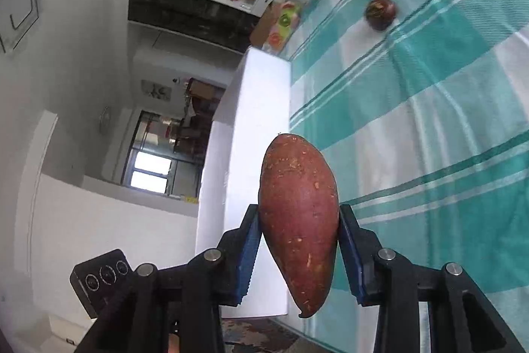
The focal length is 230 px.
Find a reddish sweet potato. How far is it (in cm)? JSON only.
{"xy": [297, 190], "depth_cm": 9.8}
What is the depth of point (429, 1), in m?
0.185
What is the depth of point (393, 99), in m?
0.216
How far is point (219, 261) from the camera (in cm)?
7.1
